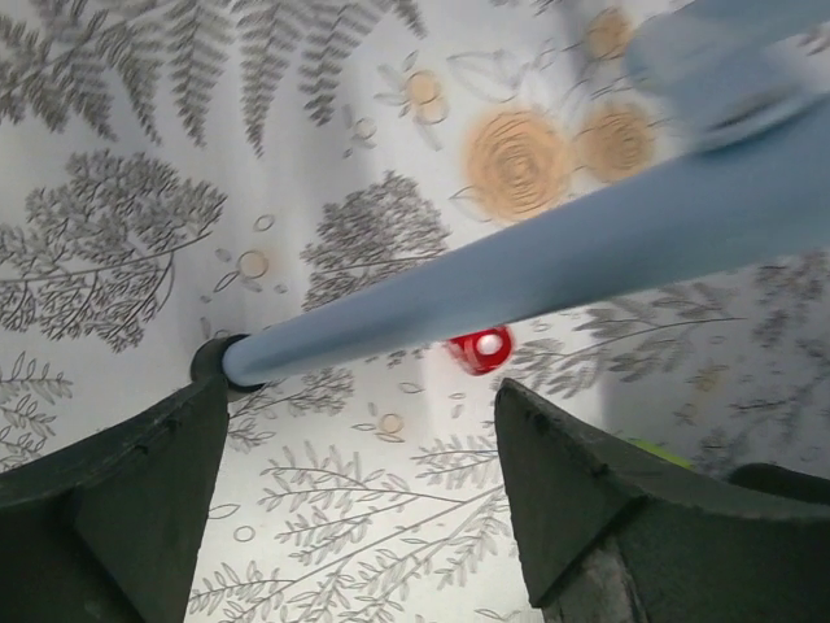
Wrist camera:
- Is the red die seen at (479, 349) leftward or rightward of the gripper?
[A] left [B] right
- B
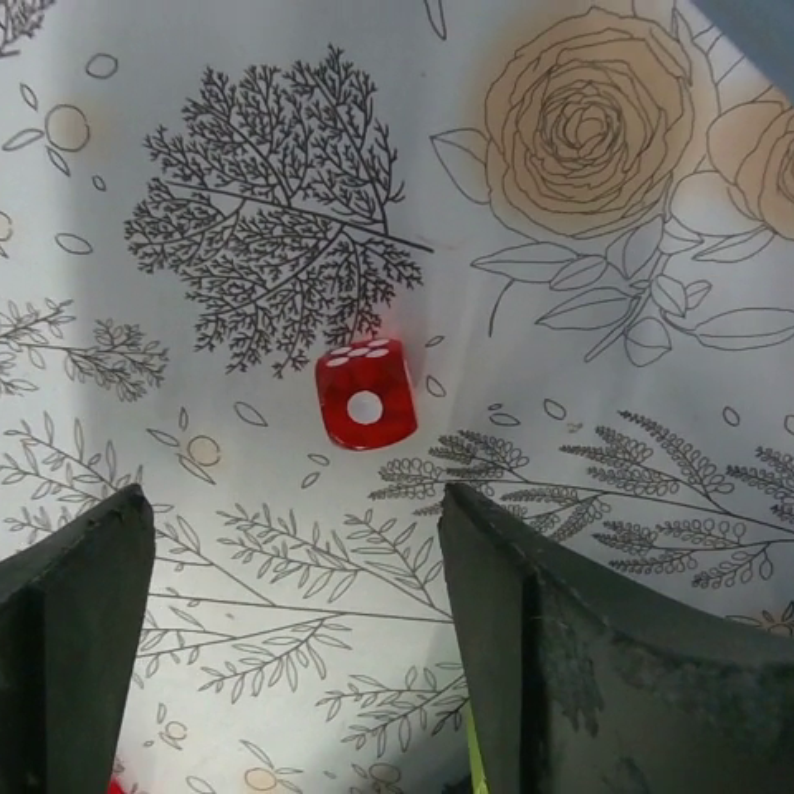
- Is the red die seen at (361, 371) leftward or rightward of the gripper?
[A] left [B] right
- B
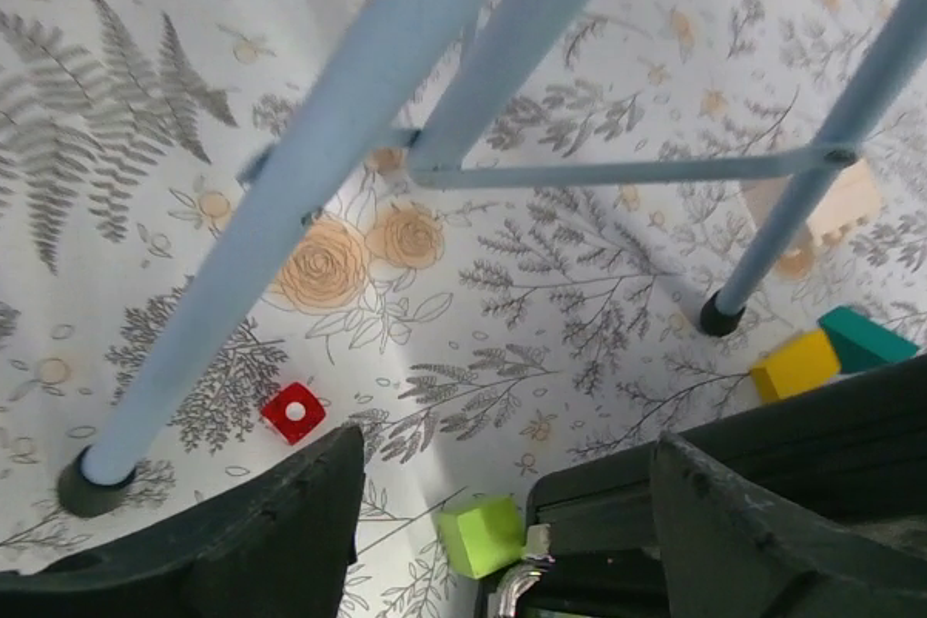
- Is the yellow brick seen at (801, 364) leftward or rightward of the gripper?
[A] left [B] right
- B
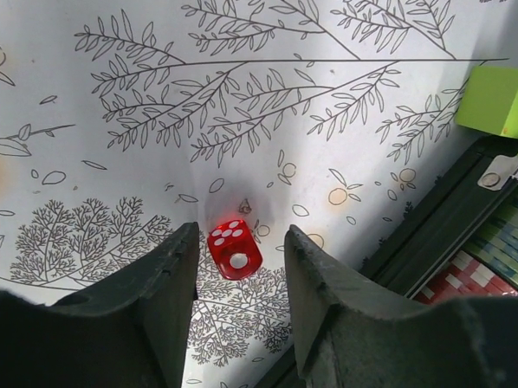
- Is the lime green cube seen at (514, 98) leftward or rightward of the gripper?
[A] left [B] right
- B
